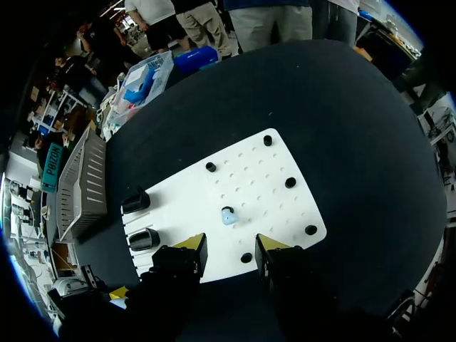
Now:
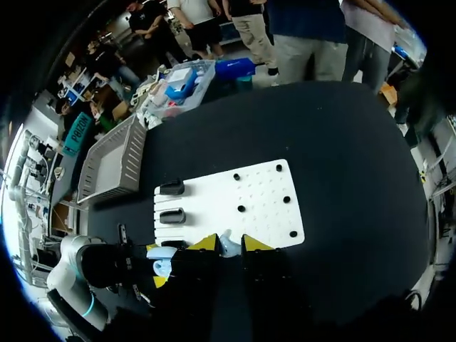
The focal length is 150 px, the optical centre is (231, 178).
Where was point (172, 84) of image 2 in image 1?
[130, 86]
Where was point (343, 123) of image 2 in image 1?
[330, 77]
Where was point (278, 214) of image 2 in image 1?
[282, 207]
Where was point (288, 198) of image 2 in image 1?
[292, 180]
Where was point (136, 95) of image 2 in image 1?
[100, 110]
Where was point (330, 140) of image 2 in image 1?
[323, 97]
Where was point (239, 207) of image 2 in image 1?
[224, 209]
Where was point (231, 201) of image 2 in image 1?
[211, 204]
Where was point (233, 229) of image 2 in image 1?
[221, 243]
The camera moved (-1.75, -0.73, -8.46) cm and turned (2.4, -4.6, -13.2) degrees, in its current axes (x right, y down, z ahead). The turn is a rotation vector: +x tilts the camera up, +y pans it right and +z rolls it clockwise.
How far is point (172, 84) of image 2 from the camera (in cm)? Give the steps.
Same point in image 1: (130, 86)
Lens distortion: too large to triangulate
Depth ≈ 58.9 cm
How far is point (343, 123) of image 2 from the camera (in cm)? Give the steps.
Same point in image 1: (330, 77)
Lens distortion: too large to triangulate
Depth ≈ 27.3 cm
